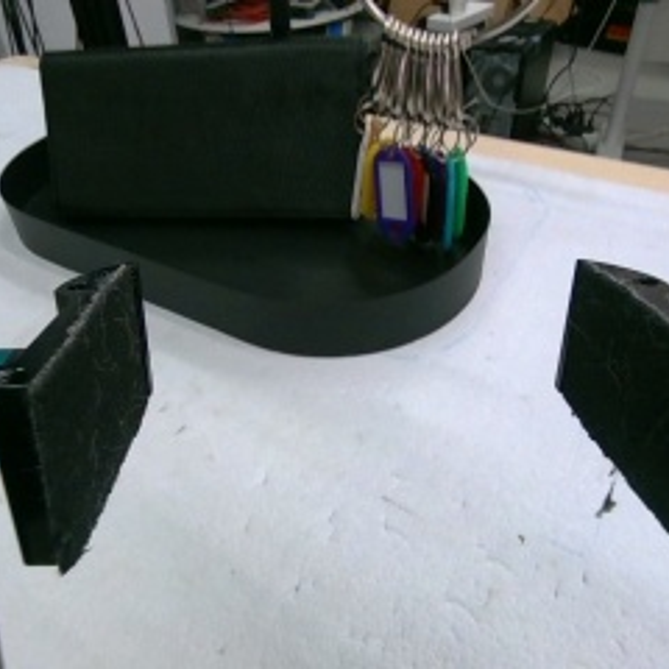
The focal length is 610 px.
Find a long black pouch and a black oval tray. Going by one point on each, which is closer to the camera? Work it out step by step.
Long black pouch: pixel (202, 132), depth ≈ 33.3 cm
Black oval tray: pixel (305, 285), depth ≈ 30.1 cm
Compare the depths: 30.1 < 33.3
Closer: black oval tray
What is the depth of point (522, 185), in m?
0.366
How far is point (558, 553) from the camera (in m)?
0.188
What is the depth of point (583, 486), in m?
0.205
